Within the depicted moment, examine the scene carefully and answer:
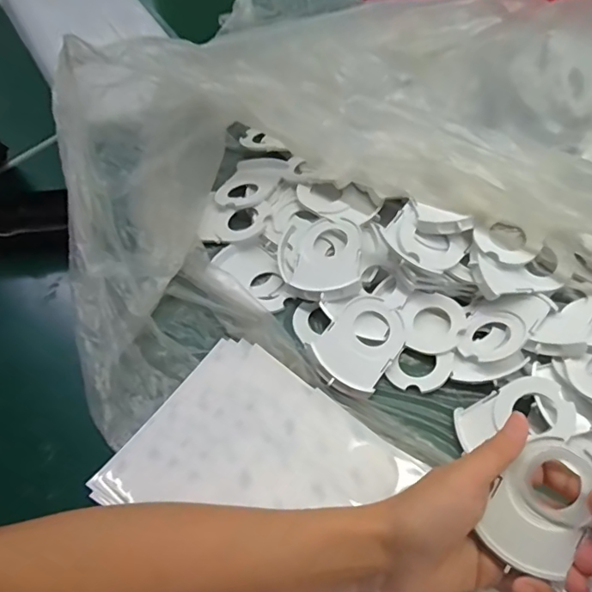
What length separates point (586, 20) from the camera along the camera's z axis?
0.475m

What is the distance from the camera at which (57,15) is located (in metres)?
0.664

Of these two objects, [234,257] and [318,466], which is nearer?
[318,466]

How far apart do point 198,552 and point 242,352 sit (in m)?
0.157

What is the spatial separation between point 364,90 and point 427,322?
0.216 m

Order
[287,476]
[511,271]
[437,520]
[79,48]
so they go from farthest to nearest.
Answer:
[79,48]
[511,271]
[287,476]
[437,520]

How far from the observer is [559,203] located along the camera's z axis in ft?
1.098

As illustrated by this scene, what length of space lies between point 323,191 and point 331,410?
0.694ft

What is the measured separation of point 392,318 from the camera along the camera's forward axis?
38.6cm

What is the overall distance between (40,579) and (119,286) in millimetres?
208

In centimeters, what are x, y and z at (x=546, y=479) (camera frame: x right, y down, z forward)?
(15.0, 11.0, 27.1)

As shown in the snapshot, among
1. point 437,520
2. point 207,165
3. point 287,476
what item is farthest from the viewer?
point 207,165

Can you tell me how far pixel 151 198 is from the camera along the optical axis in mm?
456

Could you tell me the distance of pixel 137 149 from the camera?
0.465m

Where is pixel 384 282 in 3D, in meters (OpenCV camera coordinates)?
(0.075, -0.011, 0.408)

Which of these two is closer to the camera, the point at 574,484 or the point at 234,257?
the point at 574,484

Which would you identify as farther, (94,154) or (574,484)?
(94,154)

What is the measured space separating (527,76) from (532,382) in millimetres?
282

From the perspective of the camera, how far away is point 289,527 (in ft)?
0.881

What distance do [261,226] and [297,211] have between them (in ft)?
0.118

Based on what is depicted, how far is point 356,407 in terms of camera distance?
1.176 ft

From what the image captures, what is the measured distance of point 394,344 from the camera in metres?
0.376

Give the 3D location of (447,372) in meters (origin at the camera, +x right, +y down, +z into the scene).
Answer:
(0.116, 0.058, 0.361)
